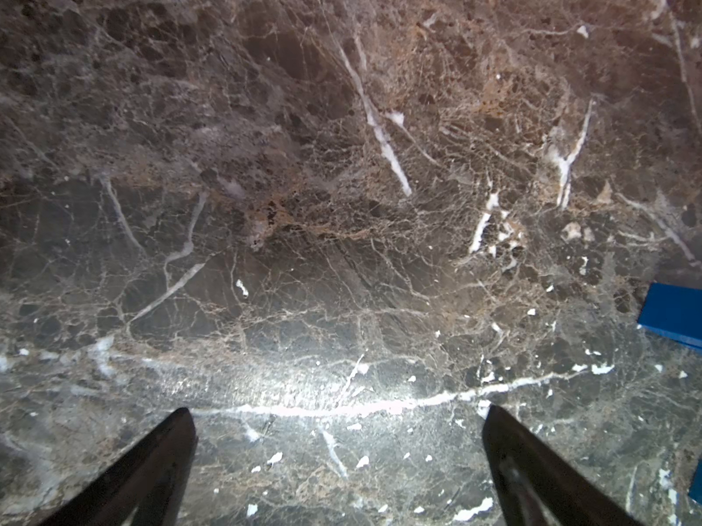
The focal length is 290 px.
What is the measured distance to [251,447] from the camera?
168 mm

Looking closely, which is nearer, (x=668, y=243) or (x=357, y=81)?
(x=357, y=81)

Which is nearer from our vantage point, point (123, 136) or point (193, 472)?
point (123, 136)

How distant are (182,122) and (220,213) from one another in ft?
0.15

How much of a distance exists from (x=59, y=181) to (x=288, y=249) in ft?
0.36

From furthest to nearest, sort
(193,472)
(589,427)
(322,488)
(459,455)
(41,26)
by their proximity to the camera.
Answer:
(589,427)
(459,455)
(322,488)
(193,472)
(41,26)

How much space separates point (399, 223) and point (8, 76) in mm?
198

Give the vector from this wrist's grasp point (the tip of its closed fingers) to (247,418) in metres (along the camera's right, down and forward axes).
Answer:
(-0.054, 0.034, 0.069)

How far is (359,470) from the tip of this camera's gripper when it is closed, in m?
0.12

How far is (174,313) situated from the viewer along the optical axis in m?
0.15

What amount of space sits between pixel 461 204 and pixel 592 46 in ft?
0.45

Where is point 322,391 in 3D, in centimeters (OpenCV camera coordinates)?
(-1.7, 7.0, 17.6)

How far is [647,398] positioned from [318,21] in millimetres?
346

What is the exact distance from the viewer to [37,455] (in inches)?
5.51

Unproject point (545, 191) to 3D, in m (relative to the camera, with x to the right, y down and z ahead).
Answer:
(0.128, -0.045, 0.202)

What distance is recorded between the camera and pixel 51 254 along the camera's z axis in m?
0.13

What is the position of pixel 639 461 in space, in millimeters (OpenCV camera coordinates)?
(230, 149, 253)

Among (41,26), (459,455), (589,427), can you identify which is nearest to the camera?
(41,26)

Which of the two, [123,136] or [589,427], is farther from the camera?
[589,427]

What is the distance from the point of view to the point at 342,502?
0.612 feet

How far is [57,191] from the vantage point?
0.431ft

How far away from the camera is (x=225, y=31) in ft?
0.47

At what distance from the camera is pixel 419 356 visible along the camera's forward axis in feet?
0.62

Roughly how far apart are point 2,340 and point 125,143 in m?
0.10

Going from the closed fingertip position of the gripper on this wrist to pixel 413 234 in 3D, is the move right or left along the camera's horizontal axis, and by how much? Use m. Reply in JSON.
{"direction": "right", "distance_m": 0.042}

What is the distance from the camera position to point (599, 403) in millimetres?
235

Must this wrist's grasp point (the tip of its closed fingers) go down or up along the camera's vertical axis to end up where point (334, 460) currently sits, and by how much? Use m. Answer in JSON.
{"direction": "down", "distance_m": 0.064}
